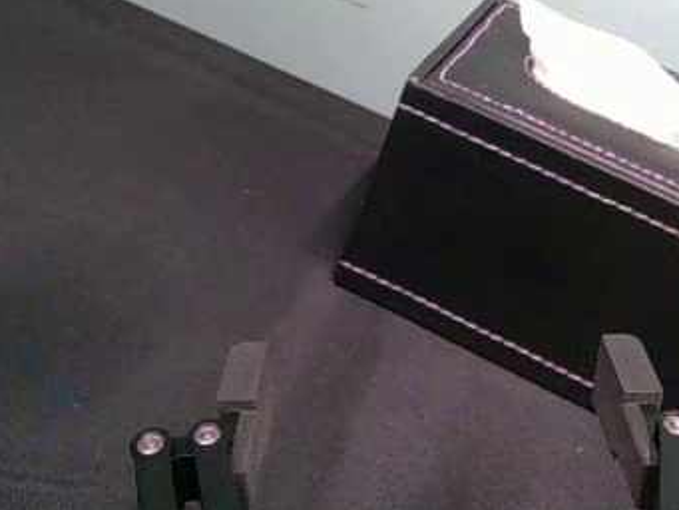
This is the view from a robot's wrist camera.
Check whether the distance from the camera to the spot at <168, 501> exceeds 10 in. Nope.
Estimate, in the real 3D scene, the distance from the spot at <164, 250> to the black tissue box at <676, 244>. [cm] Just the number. 18.5
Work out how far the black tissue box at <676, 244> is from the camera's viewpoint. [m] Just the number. 0.250
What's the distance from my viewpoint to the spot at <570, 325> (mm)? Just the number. 283
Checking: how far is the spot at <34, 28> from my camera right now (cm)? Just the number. 40.3
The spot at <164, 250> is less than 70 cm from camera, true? Yep.
